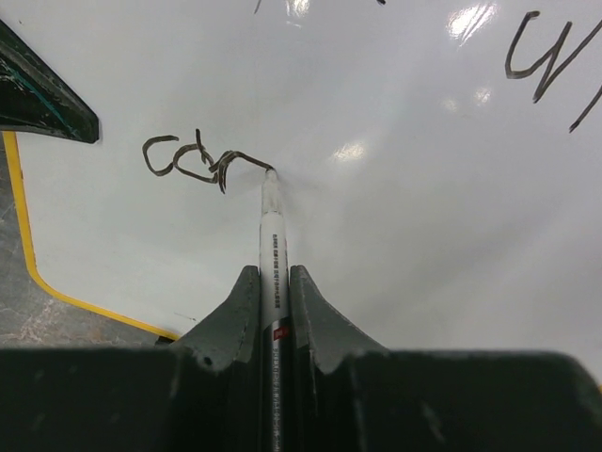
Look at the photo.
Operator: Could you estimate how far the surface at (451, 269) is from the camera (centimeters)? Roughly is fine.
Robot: It's roughly 20cm from the lens.
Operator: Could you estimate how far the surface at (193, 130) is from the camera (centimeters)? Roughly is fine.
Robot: That's 17cm.
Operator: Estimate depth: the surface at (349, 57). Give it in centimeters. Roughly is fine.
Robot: Maybe 14cm.
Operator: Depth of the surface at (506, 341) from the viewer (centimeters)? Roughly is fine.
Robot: Roughly 23cm.
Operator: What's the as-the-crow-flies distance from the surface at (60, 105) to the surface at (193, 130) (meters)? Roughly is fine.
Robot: 0.06m
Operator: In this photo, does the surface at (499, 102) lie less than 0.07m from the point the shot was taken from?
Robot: No
